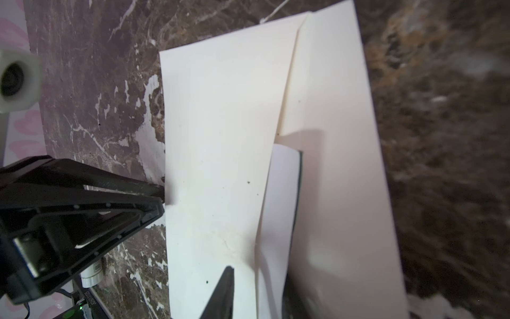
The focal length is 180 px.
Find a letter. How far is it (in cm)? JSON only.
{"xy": [281, 193], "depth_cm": 9.4}
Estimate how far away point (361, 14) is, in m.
0.068
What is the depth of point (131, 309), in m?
0.240
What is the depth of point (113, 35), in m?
0.177
